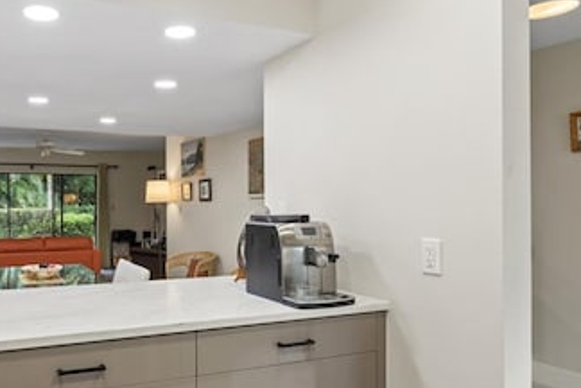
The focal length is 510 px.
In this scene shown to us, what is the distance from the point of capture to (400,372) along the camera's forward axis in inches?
83.7

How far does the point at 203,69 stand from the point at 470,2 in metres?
1.65

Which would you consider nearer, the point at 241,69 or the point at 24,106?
the point at 241,69

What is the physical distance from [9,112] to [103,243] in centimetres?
623

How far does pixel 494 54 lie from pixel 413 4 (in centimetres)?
43

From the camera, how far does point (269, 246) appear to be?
2.14 m

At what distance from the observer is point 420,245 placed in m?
2.05

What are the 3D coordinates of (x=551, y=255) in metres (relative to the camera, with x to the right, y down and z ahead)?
(1.78, 0.45, 4.10)

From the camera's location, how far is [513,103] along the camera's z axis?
1.82m

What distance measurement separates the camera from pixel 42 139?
24.6ft

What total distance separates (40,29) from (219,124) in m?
3.25

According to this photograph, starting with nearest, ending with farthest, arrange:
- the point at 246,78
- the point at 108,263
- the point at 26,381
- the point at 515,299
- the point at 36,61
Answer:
the point at 26,381, the point at 515,299, the point at 36,61, the point at 246,78, the point at 108,263

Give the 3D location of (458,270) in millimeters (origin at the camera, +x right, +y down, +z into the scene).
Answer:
(551, 266, 1920)

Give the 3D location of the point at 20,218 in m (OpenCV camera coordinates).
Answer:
(-5.45, 0.49, 9.37)

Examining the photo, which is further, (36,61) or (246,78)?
(246,78)

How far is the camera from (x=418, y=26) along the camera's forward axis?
206cm

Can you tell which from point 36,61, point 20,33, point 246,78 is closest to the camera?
point 20,33

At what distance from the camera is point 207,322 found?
170 cm

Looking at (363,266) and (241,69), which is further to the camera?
(241,69)

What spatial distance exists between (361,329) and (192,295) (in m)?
0.71

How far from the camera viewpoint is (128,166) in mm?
10381

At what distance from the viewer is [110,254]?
9835 millimetres

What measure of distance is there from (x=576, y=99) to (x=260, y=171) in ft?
9.10
